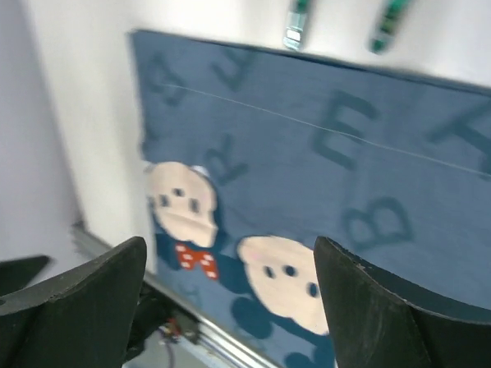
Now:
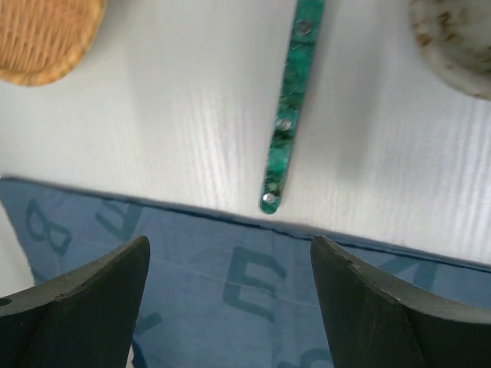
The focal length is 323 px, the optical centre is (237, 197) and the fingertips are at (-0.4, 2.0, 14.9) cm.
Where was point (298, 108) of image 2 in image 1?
out of view
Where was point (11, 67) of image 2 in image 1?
out of view
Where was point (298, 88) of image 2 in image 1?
out of view
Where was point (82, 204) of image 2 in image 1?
[202, 52]
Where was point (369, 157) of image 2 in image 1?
out of view
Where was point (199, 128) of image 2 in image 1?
out of view
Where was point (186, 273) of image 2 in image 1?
[282, 119]
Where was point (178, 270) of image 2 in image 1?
[275, 117]
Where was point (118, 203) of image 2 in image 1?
[236, 49]
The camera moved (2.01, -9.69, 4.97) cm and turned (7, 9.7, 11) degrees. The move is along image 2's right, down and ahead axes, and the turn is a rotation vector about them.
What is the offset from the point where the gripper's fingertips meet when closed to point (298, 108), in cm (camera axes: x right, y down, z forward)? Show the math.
Match in image 1: out of view, so can't triangulate
Depth ≈ 16.6 cm
Right of the camera = (x - centre x) · depth / focal length = (298 - 237) · 16.6 / 323 = 3.1 cm
Down from the camera = (y - centre y) · depth / focal length = (108 - 197) · 16.6 / 323 = -4.6 cm
Offset = (right, down, depth) - fingertips = (3.1, -4.6, 16.6) - (-0.4, 2.0, 14.9) = (3.5, -6.6, 1.7) cm
Would the fingertips close on that exact spot? no
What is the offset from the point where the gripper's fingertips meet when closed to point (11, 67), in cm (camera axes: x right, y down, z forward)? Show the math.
Match in image 1: out of view, so can't triangulate
Depth ≈ 21.7 cm
Right of the camera ≈ -15.4 cm
Down from the camera ≈ -8.8 cm
Offset = (right, down, depth) - fingertips = (-15.4, -8.8, 21.7) - (-0.4, 2.0, 14.9) = (-15.0, -10.8, 6.8) cm
Would the fingertips close on that exact spot? no
